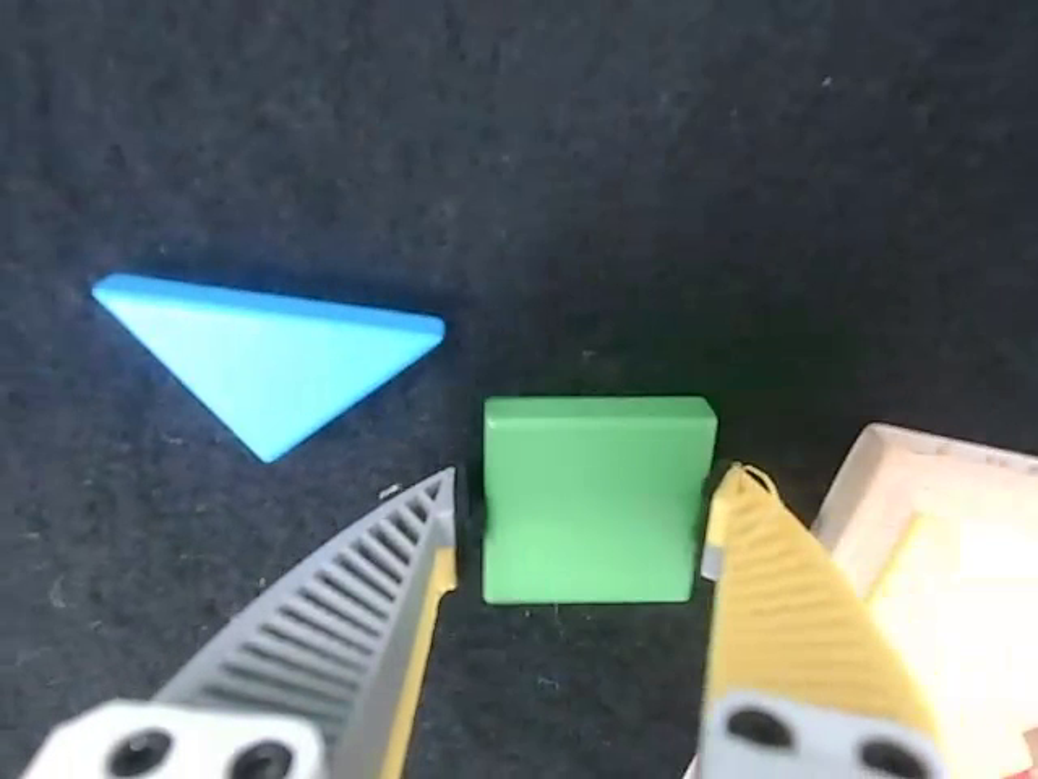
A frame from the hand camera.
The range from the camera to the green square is 11.2 cm.
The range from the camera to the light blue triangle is 10.0 cm.
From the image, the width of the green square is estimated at 3.3 cm.
